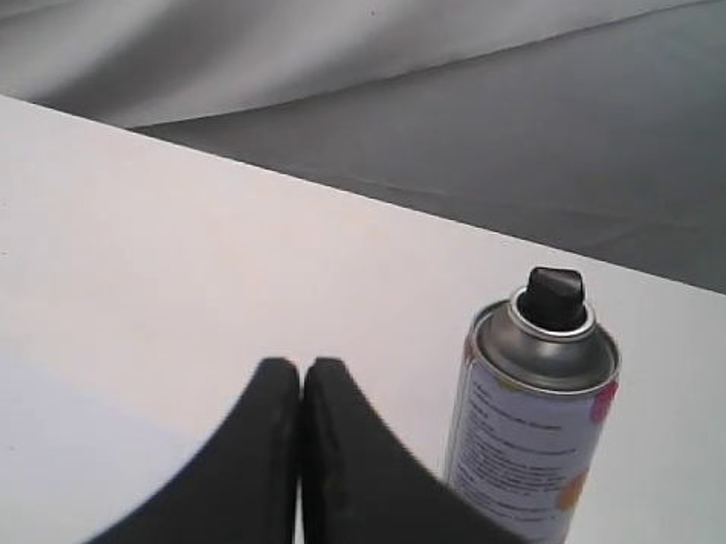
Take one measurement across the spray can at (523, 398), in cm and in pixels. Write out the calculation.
Physical size ~ 5.8 cm
Edges: (459, 376), (603, 426)
Size in pixels = sqrt((603 - 459)**2 + (426 - 376)**2) = 152 px
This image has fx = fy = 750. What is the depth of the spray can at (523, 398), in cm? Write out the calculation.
Depth = focal length * physical size / size in pixels = 750 * 5.8 / 152 = 28.6 cm
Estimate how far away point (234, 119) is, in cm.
97.5
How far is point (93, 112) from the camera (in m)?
1.044
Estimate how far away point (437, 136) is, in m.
0.889
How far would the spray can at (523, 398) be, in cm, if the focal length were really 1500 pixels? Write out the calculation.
Depth = focal length * physical size / size in pixels = 1500 * 5.8 / 152 = 57.2 cm
